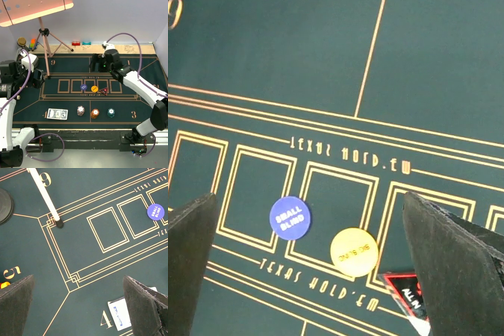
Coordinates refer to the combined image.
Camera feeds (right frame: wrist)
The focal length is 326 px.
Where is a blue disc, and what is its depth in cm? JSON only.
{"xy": [290, 217], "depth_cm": 35.4}
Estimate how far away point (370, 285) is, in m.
0.322
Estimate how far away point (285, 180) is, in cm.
36.2
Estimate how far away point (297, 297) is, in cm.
34.5
